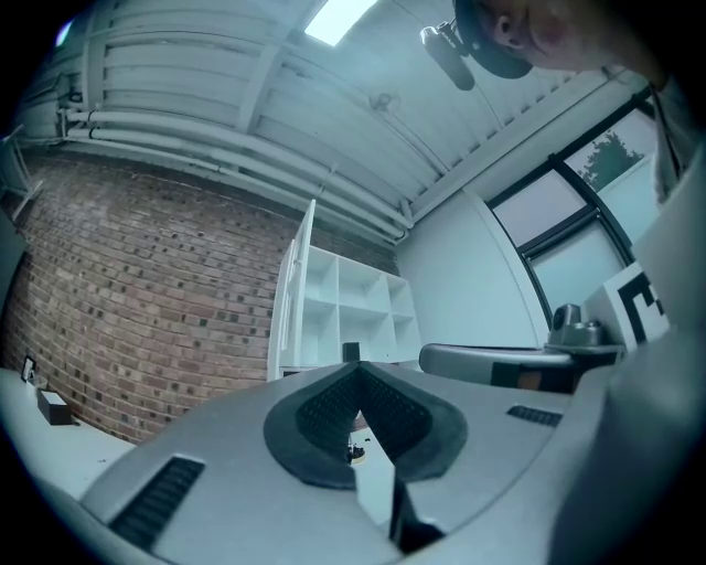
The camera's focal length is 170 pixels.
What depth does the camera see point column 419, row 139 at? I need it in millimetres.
around 1186 mm
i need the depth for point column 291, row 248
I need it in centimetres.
around 86.5 cm
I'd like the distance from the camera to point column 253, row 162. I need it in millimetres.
around 965 mm
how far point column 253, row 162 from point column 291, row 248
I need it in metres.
around 0.818 m
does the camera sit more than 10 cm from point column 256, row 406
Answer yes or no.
no
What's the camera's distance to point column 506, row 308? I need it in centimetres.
around 95.4 cm
